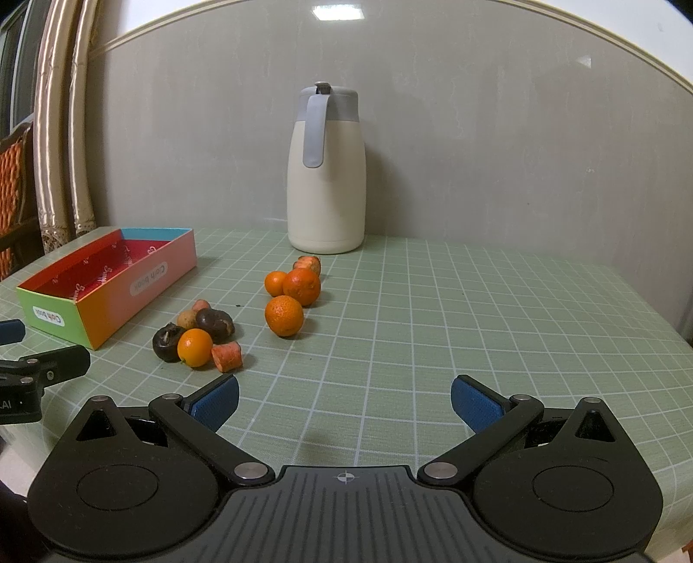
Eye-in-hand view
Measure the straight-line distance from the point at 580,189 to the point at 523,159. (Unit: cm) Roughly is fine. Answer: ~15 centimeters
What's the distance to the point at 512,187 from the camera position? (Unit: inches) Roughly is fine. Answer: ~21 inches
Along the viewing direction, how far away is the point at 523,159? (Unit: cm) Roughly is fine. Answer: ~51 centimeters
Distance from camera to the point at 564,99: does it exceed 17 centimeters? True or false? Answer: True
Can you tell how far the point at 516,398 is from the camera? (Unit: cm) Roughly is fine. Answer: ~9 centimeters
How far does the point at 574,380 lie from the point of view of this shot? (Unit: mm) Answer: ~243 millimeters
